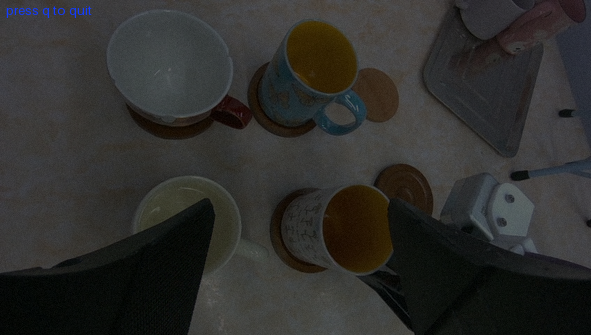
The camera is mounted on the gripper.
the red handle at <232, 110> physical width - 36 mm
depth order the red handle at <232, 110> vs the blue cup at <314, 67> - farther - The blue cup
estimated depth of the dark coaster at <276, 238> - 375 mm
